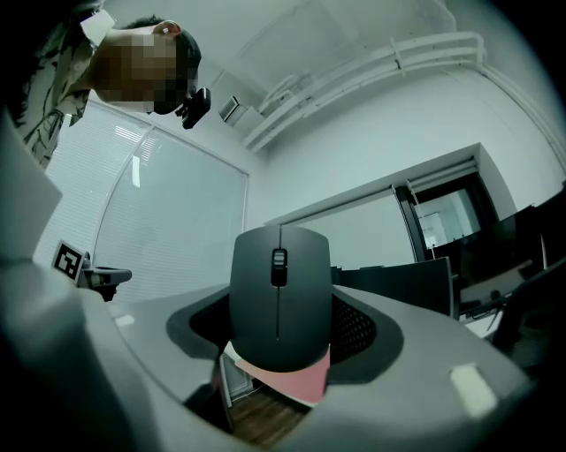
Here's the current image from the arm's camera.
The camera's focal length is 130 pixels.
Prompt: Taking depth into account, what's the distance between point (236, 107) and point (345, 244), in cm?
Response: Straight line: 194.7 cm.

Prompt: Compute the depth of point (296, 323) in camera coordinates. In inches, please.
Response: That's 2.9 in.

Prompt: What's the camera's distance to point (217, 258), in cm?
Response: Approximately 105.7 cm.

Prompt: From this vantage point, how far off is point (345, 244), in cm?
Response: I'd estimate 102.8 cm.

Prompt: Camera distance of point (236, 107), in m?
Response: About 1.285 m from the camera.

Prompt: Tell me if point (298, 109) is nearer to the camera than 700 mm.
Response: no

